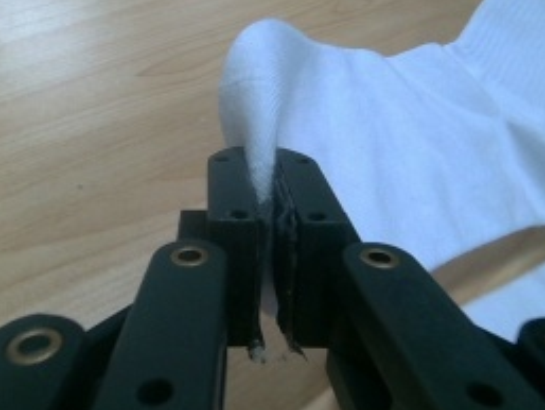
Operator: How far does the surface at <234, 11> sit from the surface at <79, 54>? Answer in a sentence.
Robot: The distance of the surface at <79, 54> from the surface at <234, 11> is about 8.8 cm.
Operator: For this image, determine the depth of the surface at <480, 96>. Answer in a sentence.
Robot: From the lens, the surface at <480, 96> is about 20.8 cm away.
Operator: Checking: how far is the surface at <79, 54> from my camera right now? Answer in a sentence.
Robot: The image puts the surface at <79, 54> at a depth of 20.5 cm.
Operator: Taking depth into account, what's the distance between the surface at <134, 90> and the surface at <41, 292>? Answer in a sentence.
Robot: The estimated distance from the surface at <41, 292> to the surface at <134, 90> is 9.9 cm.
Operator: Depth reading at the surface at <134, 90>? Answer in a sentence.
Robot: Looking through the camera, the surface at <134, 90> is about 19.9 cm away.
